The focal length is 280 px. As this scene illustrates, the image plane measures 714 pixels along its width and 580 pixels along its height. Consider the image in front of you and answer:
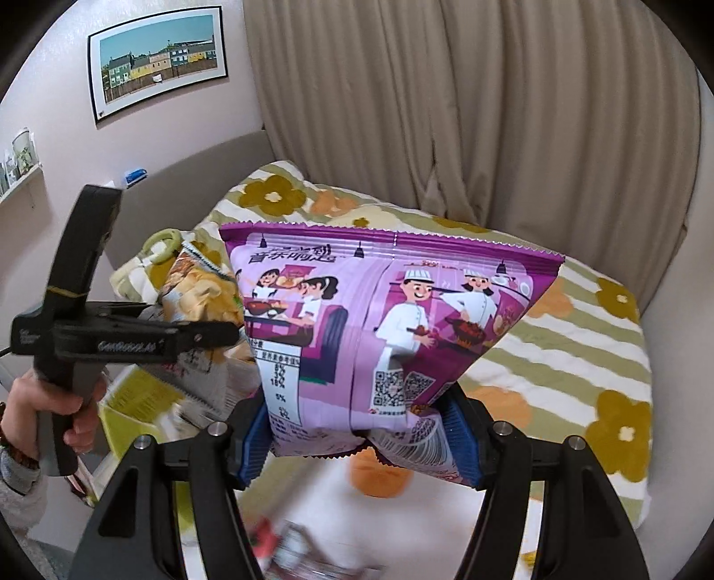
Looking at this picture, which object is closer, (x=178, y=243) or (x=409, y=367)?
(x=409, y=367)

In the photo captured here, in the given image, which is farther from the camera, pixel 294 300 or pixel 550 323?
pixel 550 323

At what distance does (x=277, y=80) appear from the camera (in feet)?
3.67

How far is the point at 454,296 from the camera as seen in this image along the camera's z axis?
0.08 m

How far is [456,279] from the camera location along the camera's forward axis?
0.08 meters

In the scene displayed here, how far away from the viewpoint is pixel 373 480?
11.03 inches

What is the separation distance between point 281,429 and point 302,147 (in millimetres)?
1592

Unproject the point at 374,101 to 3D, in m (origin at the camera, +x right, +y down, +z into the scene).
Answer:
(0.079, -0.932, 1.005)

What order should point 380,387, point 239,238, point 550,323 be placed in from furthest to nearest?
point 550,323, point 239,238, point 380,387

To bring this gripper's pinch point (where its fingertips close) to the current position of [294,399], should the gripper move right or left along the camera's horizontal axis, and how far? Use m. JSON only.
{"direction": "left", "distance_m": 0.020}

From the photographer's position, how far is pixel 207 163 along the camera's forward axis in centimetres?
105.8

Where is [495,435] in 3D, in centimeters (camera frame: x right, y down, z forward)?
(4.4, 4.2, 7.3)

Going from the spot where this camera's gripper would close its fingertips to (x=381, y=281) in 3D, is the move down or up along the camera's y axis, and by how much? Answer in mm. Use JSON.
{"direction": "up", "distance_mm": 43}

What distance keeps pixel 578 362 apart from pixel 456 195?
808 millimetres

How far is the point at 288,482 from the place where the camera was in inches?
11.22

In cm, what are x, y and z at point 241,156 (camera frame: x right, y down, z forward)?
(-61.3, -78.5, 121.1)

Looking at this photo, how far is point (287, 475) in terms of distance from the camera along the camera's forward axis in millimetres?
292

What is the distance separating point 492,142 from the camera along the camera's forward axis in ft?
2.79

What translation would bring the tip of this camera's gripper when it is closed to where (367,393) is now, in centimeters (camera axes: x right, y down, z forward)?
(0.2, -1.2, -5.6)

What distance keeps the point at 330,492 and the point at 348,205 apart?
109.7 centimetres

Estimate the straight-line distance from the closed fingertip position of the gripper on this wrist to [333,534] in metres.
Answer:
0.25

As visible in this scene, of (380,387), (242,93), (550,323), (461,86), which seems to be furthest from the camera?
(242,93)

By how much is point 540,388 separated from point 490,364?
14.2 cm

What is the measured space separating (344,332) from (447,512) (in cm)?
30.6

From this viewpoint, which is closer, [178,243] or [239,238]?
[239,238]

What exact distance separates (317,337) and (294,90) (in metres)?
1.60

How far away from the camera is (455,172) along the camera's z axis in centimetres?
97.5
